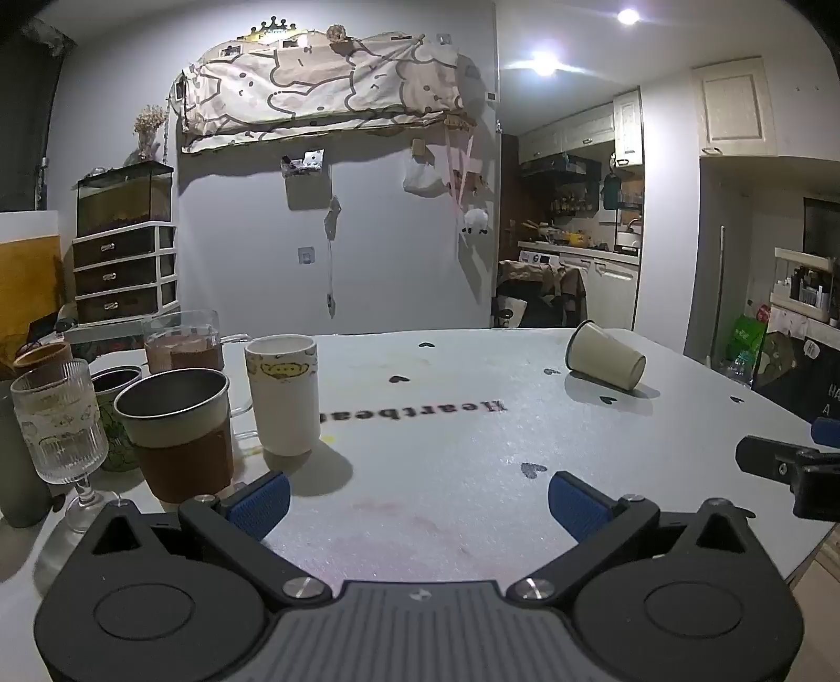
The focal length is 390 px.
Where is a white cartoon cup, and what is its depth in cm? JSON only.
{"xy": [284, 394], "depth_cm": 31.6}
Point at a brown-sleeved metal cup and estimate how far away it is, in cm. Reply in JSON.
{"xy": [176, 433], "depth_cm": 19.8}
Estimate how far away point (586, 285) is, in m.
2.473
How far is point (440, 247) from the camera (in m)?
1.327
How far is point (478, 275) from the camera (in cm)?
139.3
